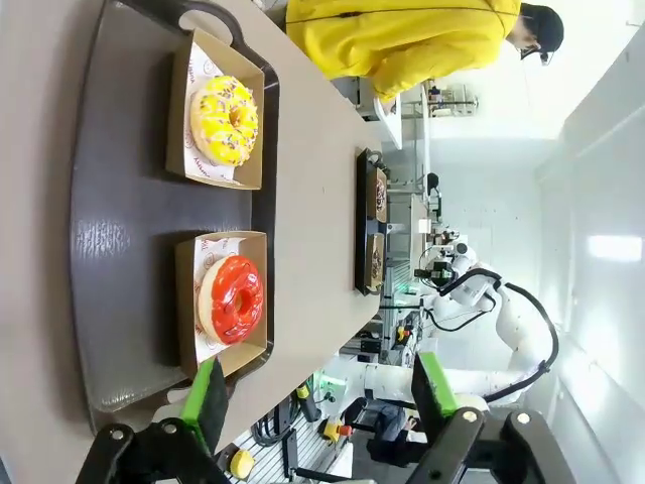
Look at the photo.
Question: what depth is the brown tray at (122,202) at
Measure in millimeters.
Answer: 267 mm.

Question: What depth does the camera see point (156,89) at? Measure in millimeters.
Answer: 292 mm.

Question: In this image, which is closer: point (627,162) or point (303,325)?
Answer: Point (303,325).

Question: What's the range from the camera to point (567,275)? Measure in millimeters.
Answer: 3641 mm.

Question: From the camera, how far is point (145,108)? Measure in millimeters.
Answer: 281 mm.

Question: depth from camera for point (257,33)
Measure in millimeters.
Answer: 449 mm.

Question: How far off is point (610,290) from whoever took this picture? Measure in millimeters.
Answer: 2562 mm.

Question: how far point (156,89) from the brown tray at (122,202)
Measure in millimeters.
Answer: 112 mm.

